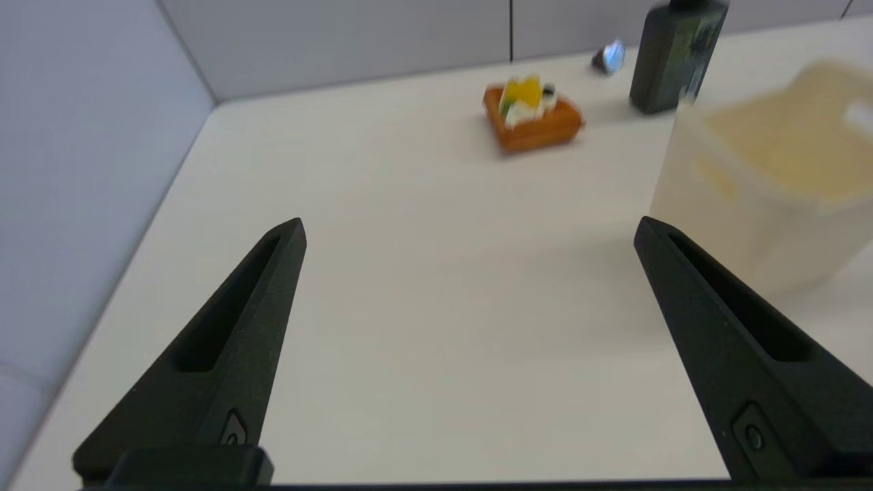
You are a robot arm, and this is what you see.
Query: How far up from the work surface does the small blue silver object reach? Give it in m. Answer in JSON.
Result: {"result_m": 0.025}
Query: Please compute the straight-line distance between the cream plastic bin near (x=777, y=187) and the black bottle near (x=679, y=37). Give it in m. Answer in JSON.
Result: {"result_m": 0.253}
